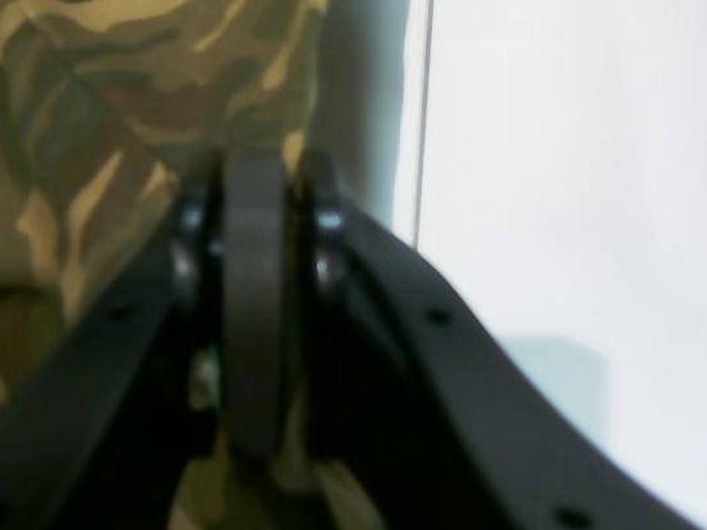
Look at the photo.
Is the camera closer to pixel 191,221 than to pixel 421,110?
yes
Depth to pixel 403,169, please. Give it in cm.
18.4 centimetres
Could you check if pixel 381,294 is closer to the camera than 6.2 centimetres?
no
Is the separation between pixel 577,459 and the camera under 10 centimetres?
yes
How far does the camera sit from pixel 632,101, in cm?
17.4 centimetres
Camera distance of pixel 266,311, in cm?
9.4 centimetres
